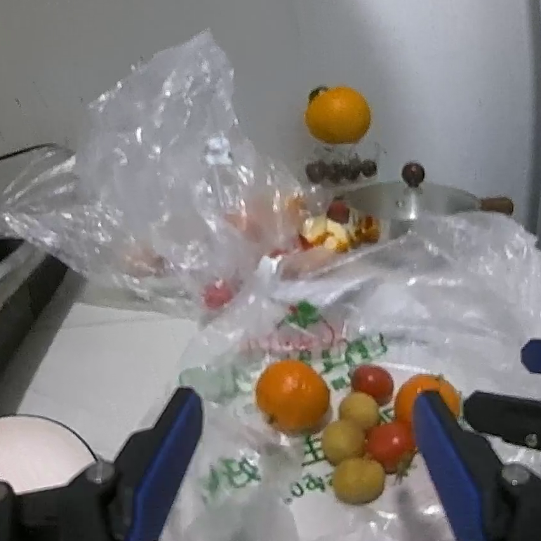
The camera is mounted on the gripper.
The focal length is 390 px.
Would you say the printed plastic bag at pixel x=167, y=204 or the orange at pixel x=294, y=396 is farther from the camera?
The printed plastic bag.

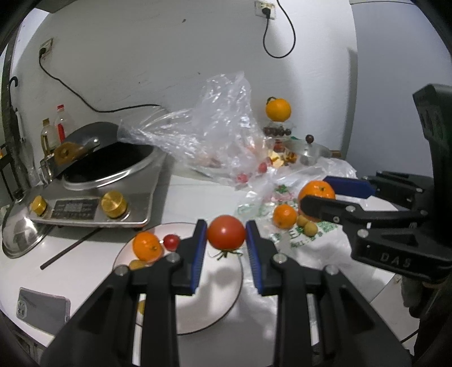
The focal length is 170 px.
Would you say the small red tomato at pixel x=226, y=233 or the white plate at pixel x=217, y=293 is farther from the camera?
The white plate.

